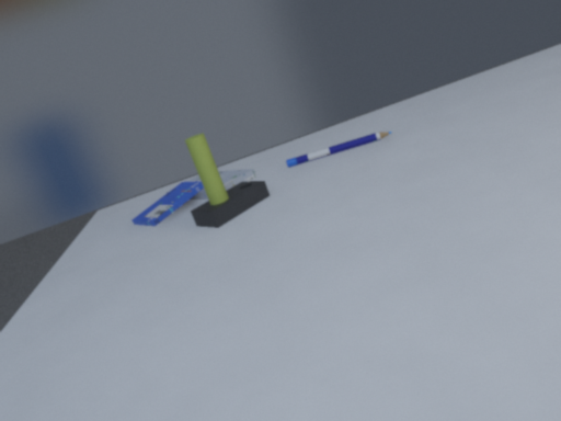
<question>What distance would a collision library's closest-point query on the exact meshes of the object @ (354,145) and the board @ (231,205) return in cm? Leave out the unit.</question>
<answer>7</answer>
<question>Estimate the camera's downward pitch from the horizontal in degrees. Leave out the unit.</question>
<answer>18</answer>
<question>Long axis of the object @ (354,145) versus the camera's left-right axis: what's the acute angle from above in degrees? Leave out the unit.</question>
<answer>6</answer>
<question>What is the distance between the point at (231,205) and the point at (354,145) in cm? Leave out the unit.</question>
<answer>17</answer>
